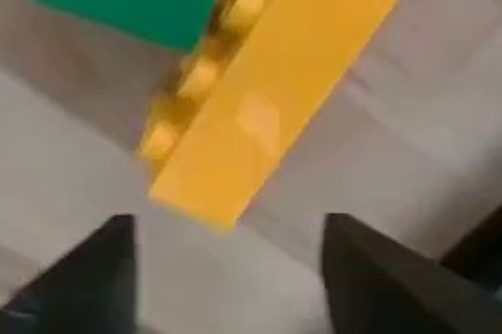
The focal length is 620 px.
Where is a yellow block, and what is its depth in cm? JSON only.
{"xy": [308, 4], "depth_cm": 11.2}
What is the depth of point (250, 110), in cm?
12.1
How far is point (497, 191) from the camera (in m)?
0.16
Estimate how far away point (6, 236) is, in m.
0.18
